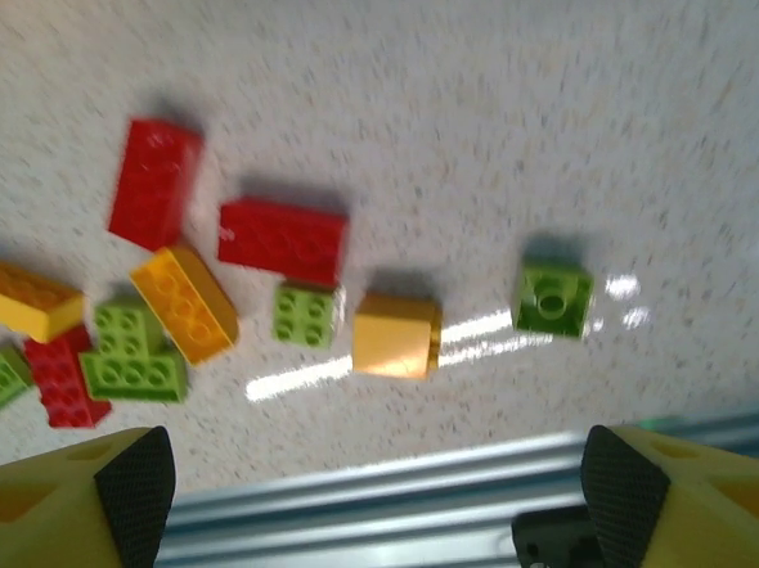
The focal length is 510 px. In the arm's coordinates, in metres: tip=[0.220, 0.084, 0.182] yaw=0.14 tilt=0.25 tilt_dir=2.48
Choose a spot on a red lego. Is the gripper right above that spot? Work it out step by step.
Red lego: at (164, 153)
Spot straight below the gripper: (434, 236)
Gap right in the image ~ -0.133 m
Gap up in the image ~ 0.044 m
Image right, in the arm's axes = (cos(yaw), sin(yaw)) = (cos(0.14), sin(0.14)) = (0.990, 0.140)
Image up, in the arm's axes = (-sin(yaw), cos(yaw)) = (-0.140, 0.990)
Move = gap right * image right + gap up * image up = -0.133 * (0.990, 0.140) + 0.044 * (-0.140, 0.990) = (-0.138, 0.025) m
Target = tip + move = (0.220, 0.084) + (-0.138, 0.025) = (0.082, 0.109) m
Length of the move = sqrt((-0.138)**2 + 0.025**2) = 0.140 m
Lined up (within 0.02 m)? 0.140 >= 0.02, so no
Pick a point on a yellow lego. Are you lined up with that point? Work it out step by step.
Yellow lego: at (178, 285)
Spot straight below the gripper: (434, 236)
Gap right in the image ~ -0.136 m
Gap up in the image ~ -0.027 m
Image right, in the arm's axes = (cos(yaw), sin(yaw)) = (cos(0.14), sin(0.14)) = (0.990, 0.140)
Image up, in the arm's axes = (-sin(yaw), cos(yaw)) = (-0.140, 0.990)
Move = gap right * image right + gap up * image up = -0.136 * (0.990, 0.140) + (-0.027) * (-0.140, 0.990) = (-0.131, -0.046) m
Target = tip + move = (0.220, 0.084) + (-0.131, -0.046) = (0.089, 0.038) m
Length of the move = sqrt((-0.131)**2 + (-0.046)**2) = 0.139 m
Lined up (within 0.02 m)? 0.139 >= 0.02, so no
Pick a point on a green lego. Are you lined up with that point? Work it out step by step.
Green lego: at (0, 378)
Spot straight below the gripper: (434, 236)
Gap right in the image ~ -0.281 m
Gap up in the image ~ -0.102 m
Image right, in the arm's axes = (cos(yaw), sin(yaw)) = (cos(0.14), sin(0.14)) = (0.990, 0.140)
Image up, in the arm's axes = (-sin(yaw), cos(yaw)) = (-0.140, 0.990)
Move = gap right * image right + gap up * image up = -0.281 * (0.990, 0.140) + (-0.102) * (-0.140, 0.990) = (-0.264, -0.140) m
Target = tip + move = (0.220, 0.084) + (-0.264, -0.140) = (-0.044, -0.056) m
Length of the move = sqrt((-0.264)**2 + (-0.140)**2) = 0.299 m
Lined up (within 0.02 m)? 0.299 >= 0.02, so no
